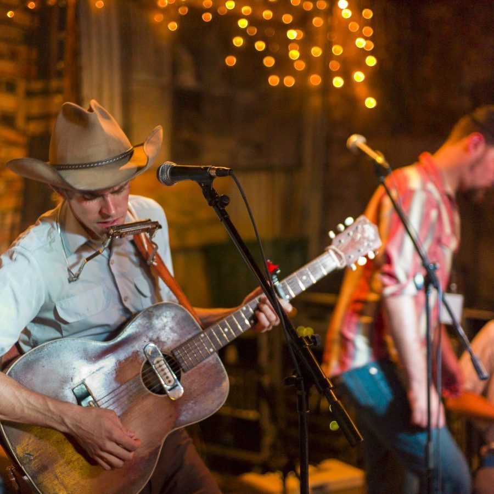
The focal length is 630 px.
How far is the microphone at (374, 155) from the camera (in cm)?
315.0
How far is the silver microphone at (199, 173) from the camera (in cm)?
203.9
